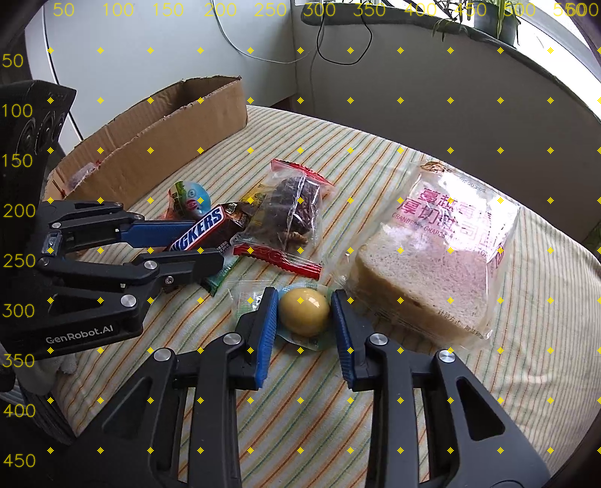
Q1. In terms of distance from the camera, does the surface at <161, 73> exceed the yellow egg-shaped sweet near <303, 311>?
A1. Yes.

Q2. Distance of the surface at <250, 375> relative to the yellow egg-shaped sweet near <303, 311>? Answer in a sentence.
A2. My estimate is 4.7 cm.

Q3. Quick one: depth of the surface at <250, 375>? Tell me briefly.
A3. Looks like 6.4 cm.

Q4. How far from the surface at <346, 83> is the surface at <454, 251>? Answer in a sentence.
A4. It comes to 61.7 cm.

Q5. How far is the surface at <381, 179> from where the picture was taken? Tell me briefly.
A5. Around 18.8 cm.

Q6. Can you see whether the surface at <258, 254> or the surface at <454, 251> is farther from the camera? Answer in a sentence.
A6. The surface at <258, 254>, it's more distant.

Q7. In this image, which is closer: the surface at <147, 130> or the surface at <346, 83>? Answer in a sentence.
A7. The closer one is the surface at <147, 130>.

